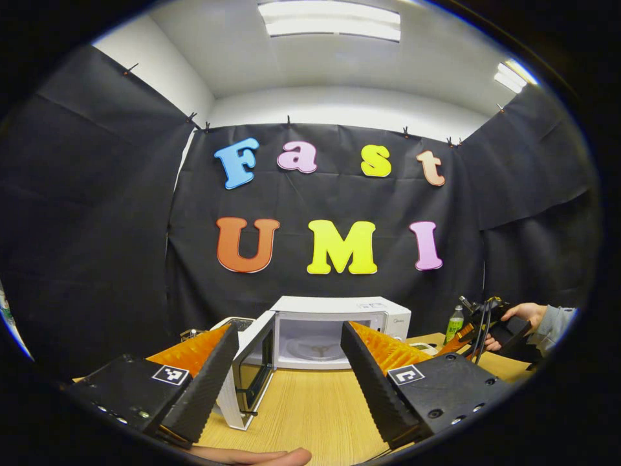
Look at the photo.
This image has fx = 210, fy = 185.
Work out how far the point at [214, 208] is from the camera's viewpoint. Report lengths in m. 0.937 m
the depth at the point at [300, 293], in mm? 876 mm
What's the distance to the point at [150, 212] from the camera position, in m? 0.736 m
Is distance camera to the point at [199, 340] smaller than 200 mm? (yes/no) yes
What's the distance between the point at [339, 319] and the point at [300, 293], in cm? 41.0 cm
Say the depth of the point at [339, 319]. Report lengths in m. 0.488 m
